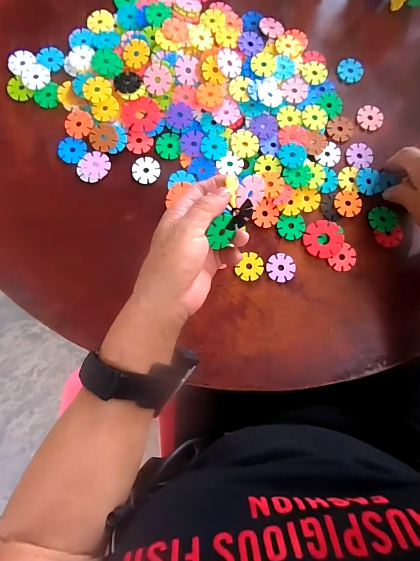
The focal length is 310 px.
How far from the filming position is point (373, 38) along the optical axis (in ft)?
1.338

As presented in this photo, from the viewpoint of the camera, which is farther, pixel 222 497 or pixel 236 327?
pixel 236 327

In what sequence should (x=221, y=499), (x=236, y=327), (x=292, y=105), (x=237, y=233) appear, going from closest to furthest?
1. (x=221, y=499)
2. (x=237, y=233)
3. (x=236, y=327)
4. (x=292, y=105)

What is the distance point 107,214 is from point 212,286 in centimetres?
14.3

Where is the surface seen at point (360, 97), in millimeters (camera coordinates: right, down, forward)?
(185, -226, 389)

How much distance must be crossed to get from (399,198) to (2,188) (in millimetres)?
432

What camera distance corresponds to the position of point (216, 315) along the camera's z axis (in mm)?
341

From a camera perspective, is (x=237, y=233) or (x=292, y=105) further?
(x=292, y=105)

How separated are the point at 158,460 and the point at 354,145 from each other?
0.460m

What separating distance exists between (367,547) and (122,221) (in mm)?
337

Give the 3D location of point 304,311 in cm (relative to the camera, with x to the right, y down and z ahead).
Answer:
(10.4, 3.4, 34.7)

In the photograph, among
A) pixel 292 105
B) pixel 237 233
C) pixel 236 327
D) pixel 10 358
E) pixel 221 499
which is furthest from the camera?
pixel 10 358

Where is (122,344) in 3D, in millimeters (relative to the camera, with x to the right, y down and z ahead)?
(-65, 47, 234)

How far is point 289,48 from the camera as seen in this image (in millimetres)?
385

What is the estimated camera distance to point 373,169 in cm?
36.8

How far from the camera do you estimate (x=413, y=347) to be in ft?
1.139

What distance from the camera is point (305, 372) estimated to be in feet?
1.096

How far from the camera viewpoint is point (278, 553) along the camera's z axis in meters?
0.177

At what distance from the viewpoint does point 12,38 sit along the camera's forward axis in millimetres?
373

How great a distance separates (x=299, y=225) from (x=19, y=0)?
42.8 cm

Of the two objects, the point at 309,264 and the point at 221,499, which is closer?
the point at 221,499

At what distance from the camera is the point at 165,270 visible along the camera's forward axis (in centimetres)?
23.2

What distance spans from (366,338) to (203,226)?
229mm
